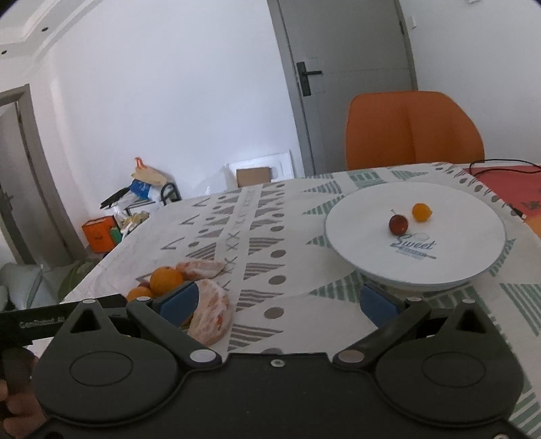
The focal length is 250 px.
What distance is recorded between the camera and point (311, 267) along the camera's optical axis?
273mm

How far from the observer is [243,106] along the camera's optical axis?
1594mm

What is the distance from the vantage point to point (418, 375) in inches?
1.73

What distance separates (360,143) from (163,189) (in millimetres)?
1537

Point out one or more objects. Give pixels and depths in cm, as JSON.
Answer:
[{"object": "round white plate", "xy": [372, 216], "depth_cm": 31.2}]

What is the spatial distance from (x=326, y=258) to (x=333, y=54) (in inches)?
62.84

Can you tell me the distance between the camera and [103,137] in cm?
177.0

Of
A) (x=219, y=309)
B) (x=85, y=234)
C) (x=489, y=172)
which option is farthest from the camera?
(x=85, y=234)

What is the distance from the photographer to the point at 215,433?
3.3 centimetres

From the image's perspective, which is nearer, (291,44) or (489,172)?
(489,172)

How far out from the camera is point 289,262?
0.29 meters

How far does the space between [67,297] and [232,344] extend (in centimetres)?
33.2

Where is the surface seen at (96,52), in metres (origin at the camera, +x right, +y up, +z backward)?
(-1.598, 1.511, -1.389)

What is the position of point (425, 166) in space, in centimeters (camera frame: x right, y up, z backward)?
(31.7, 12.3, -46.7)

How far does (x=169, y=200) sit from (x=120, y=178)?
63.3 cm

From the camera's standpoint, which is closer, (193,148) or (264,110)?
(264,110)

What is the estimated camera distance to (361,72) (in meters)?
1.39

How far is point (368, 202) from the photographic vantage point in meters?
0.32
